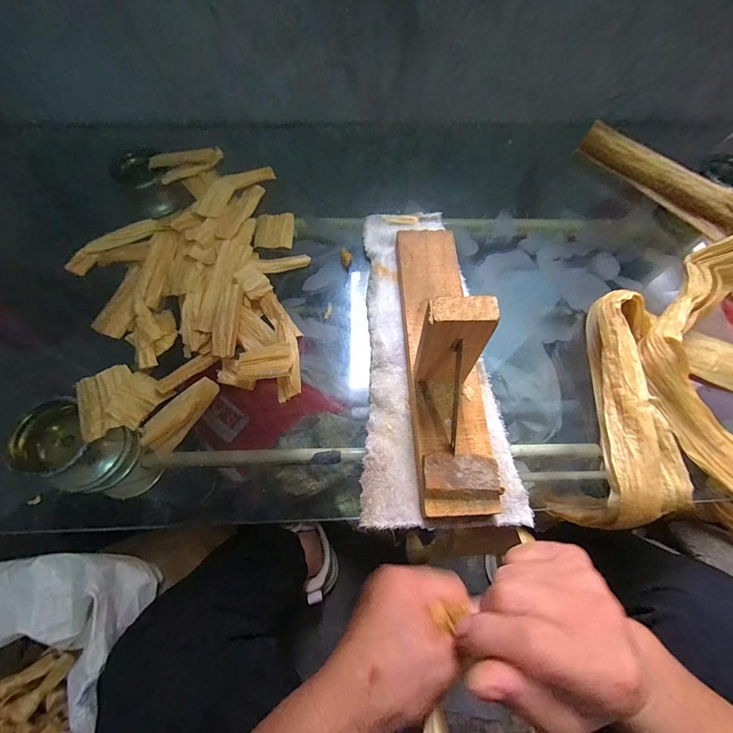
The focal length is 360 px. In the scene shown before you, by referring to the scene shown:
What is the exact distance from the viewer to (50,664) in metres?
0.359

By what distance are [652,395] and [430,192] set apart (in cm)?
43.1

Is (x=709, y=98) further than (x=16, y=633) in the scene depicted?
Yes

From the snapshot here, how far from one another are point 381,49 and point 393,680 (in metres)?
0.585

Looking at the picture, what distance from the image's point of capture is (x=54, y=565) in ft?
1.052

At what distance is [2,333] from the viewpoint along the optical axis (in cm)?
45.5

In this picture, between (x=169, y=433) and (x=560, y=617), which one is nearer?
(x=560, y=617)

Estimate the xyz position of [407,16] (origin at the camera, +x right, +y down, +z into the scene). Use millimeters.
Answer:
(46, -386, 398)

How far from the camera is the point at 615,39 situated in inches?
16.34

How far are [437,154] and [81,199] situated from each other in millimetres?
539

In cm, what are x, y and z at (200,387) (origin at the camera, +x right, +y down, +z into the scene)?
(-14.6, 1.8, 31.8)

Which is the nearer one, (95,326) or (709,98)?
(95,326)

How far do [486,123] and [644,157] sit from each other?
0.663 feet

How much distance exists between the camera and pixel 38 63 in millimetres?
428

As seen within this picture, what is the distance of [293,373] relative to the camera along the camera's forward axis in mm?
325

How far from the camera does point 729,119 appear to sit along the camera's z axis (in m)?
0.497

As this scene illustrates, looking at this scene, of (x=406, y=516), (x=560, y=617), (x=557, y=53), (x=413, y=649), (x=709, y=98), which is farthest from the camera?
(x=709, y=98)

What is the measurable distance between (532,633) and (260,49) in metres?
0.592

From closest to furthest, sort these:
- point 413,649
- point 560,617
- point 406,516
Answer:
point 560,617, point 413,649, point 406,516

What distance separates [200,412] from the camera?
30.8 centimetres

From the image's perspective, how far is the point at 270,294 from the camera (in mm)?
355

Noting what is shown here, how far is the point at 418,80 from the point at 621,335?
1.288 feet

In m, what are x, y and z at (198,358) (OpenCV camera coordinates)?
(-0.154, -0.008, 0.332)
